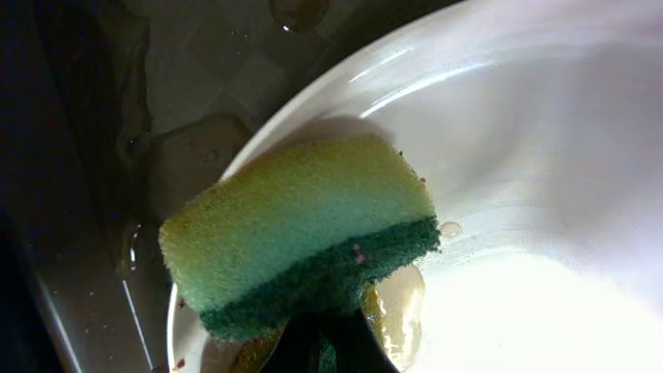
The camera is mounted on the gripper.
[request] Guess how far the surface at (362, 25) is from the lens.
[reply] Around 79mm.
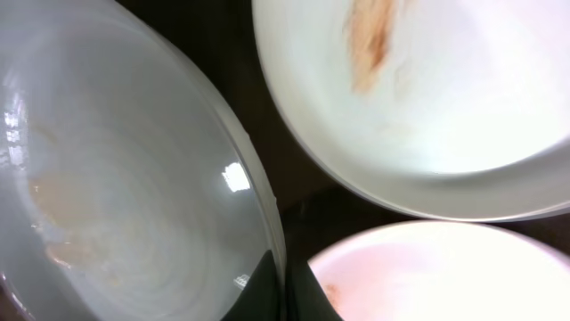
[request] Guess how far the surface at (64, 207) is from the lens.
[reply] Around 117mm.
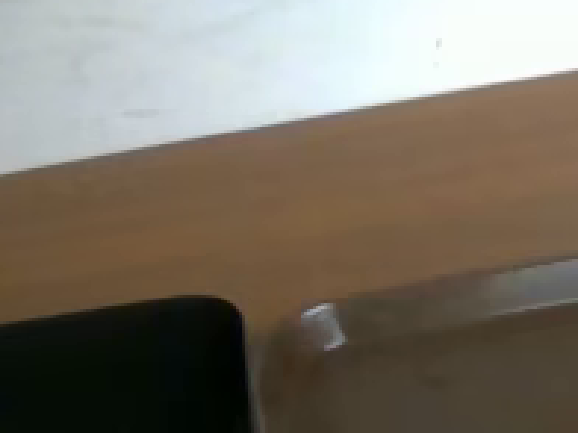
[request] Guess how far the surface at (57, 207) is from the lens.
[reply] Around 568mm.
